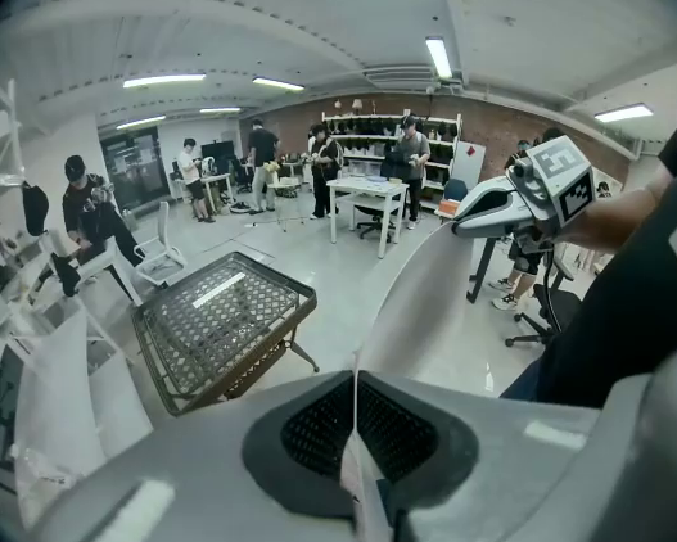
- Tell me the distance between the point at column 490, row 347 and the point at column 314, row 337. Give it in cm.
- roughly 134.5 centimeters
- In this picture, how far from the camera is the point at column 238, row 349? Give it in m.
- roughly 0.545 meters
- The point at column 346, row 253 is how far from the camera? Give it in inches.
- roughly 90.0 inches
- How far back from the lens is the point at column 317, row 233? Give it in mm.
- roughly 2733 millimeters
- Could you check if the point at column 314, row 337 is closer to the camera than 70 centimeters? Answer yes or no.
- no
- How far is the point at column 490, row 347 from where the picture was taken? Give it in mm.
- roughly 1189 millimeters
